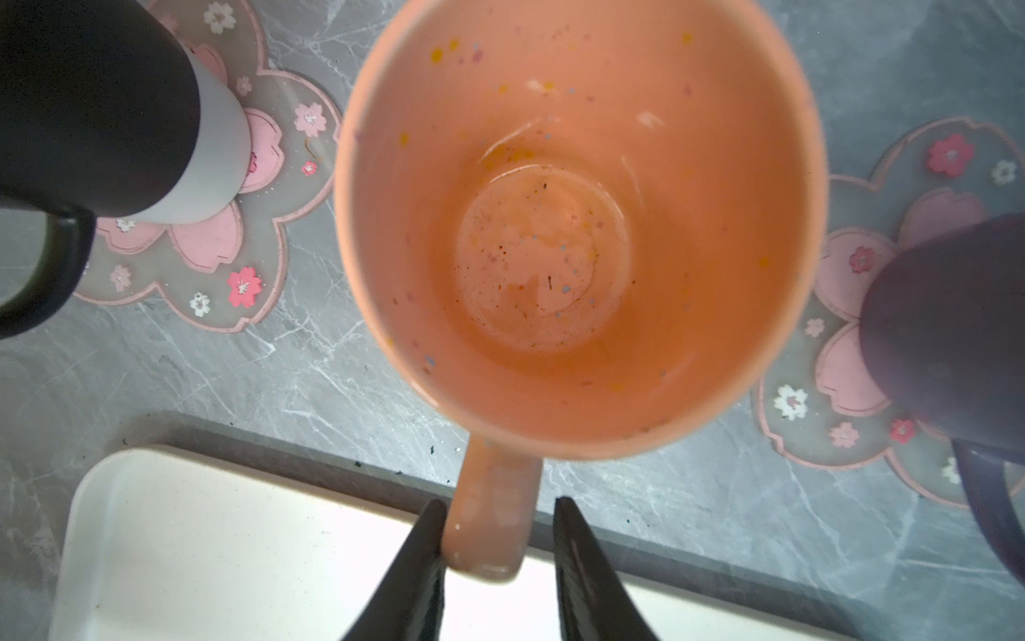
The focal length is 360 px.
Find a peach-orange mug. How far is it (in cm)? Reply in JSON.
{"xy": [582, 198], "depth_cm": 12.9}
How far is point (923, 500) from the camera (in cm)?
15.7
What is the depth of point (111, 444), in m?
0.178
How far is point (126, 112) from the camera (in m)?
0.113
